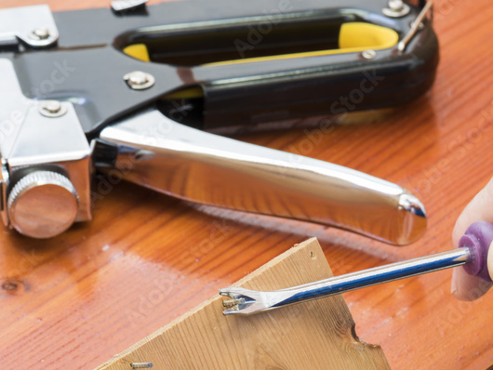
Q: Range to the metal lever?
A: 56.9 cm
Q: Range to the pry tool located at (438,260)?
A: 51.4 cm
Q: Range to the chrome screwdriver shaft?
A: 49.5 cm
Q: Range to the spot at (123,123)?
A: 58.5 cm
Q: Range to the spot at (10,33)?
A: 62.0 cm
